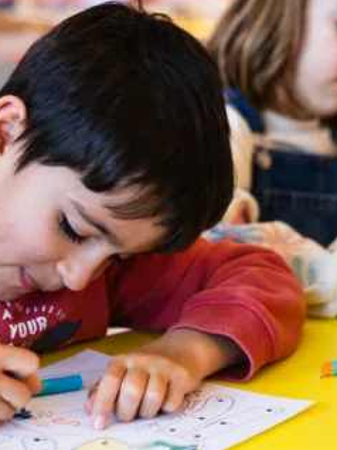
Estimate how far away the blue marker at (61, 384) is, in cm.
89.4
